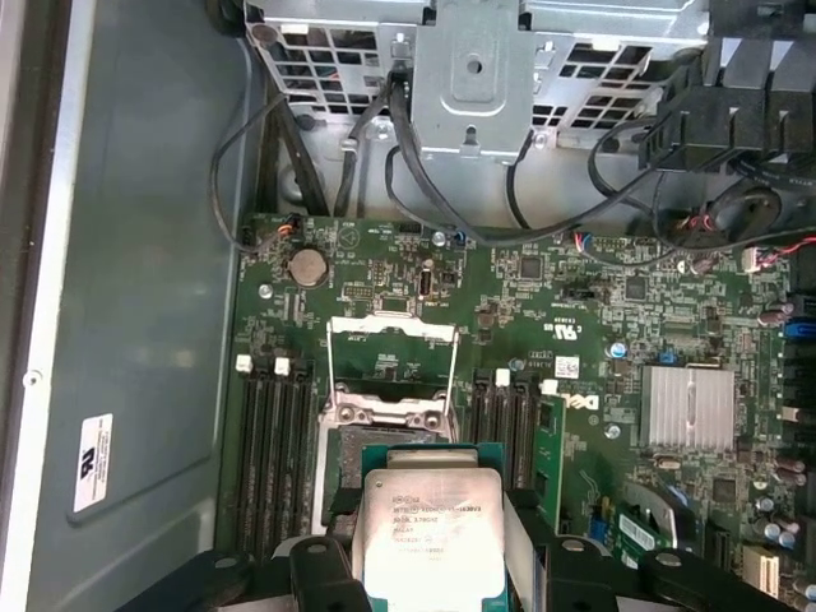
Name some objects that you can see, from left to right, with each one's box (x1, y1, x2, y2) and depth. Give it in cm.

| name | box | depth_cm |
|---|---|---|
| black cable | [208, 93, 286, 254] | 24.3 |
| green motherboard | [217, 215, 793, 571] | 27.2 |
| black memory slot | [237, 377, 269, 552] | 27.5 |
| black cable | [264, 69, 330, 217] | 29.5 |
| black cable | [333, 89, 388, 218] | 29.5 |
| black cable | [389, 82, 653, 247] | 21.4 |
| silver metal bracket | [412, 0, 536, 161] | 20.3 |
| black memory slot | [469, 380, 488, 442] | 27.0 |
| black cable | [505, 130, 534, 229] | 28.5 |
| black memory slot | [513, 385, 538, 490] | 26.9 |
| black cable | [588, 117, 654, 215] | 26.8 |
| silver metal heatsink | [640, 366, 736, 451] | 26.2 |
| black cable | [731, 156, 816, 194] | 21.1 |

